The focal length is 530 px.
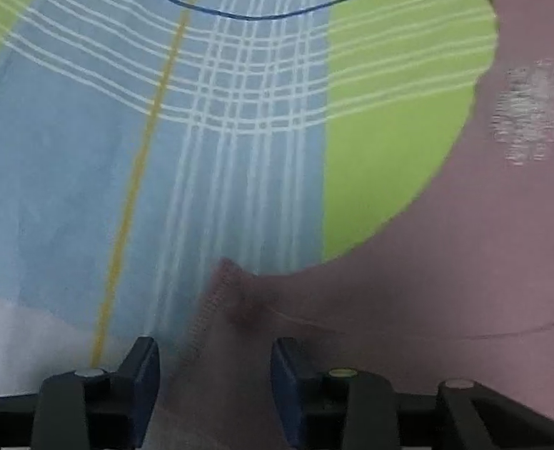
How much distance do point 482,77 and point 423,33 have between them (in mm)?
35

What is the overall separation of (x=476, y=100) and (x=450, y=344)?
0.268 ft

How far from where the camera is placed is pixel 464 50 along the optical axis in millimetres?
176

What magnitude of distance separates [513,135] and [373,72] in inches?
2.46

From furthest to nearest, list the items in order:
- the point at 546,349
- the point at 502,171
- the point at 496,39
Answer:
the point at 496,39, the point at 502,171, the point at 546,349

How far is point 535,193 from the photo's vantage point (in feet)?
0.454

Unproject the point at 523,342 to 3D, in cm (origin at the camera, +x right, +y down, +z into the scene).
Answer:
(6.3, 2.9, 12.1)

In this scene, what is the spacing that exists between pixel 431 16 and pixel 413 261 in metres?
0.104

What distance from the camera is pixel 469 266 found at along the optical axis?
138mm

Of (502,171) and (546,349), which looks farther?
(502,171)

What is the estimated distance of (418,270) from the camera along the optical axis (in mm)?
145

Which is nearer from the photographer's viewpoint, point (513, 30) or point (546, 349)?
point (546, 349)

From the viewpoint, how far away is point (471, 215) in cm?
14.5

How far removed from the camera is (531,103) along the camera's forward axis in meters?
0.153

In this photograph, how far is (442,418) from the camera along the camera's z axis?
3.58 inches

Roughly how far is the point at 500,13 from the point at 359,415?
6.33 inches

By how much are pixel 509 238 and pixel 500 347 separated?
3.0 cm

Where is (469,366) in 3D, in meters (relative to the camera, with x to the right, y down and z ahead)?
(0.049, 0.036, 0.125)

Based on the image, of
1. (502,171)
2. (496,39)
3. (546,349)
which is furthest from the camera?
(496,39)

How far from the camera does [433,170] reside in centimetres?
15.8

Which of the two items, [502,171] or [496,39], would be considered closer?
[502,171]

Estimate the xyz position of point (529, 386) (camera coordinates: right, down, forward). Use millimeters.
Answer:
(63, 39, 115)

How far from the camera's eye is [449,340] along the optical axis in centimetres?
13.1
